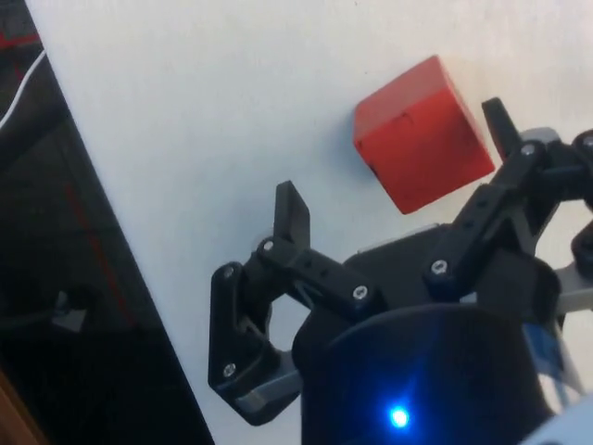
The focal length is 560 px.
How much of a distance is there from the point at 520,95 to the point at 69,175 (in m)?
1.182

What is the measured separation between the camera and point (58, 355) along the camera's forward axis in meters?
1.571

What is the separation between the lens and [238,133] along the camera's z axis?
1.055 feet

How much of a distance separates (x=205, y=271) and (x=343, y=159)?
12.6cm

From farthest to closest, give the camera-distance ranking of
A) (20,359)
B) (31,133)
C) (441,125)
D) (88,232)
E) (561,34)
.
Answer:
(20,359)
(88,232)
(31,133)
(561,34)
(441,125)

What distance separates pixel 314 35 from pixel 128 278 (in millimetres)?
1262

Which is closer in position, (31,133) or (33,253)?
(31,133)

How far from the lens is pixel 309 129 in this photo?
12.39 inches

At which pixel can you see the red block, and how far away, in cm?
[422, 134], 25.4 cm

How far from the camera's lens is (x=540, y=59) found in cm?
28.1

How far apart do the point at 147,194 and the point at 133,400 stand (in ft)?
3.896

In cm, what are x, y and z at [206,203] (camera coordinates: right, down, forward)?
(-5.7, -1.8, 35.0)

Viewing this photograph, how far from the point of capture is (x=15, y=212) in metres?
1.362

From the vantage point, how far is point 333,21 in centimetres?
28.2

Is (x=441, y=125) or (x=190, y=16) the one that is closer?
(x=441, y=125)

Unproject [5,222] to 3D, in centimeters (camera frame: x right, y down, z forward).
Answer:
(-71.3, -2.6, 138.1)

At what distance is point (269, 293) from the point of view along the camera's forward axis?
0.185 metres

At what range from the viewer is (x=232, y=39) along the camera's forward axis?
293 mm
